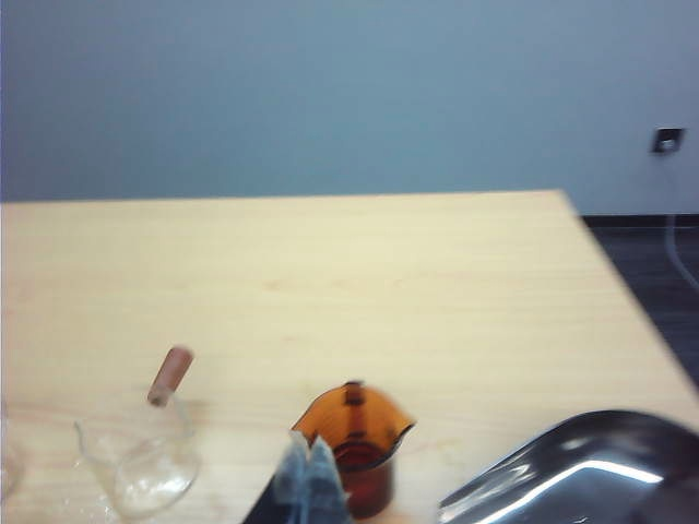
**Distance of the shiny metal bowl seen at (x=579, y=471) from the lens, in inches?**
11.4 inches

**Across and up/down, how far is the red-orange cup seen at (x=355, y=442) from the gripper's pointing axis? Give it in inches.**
right by 0.2 inches, then down by 7.7 inches

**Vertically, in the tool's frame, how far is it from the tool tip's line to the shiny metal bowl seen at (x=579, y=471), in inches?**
down by 6.9 inches

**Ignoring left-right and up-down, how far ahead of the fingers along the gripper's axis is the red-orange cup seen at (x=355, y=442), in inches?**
6.2 inches

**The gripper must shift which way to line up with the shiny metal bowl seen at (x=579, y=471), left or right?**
right

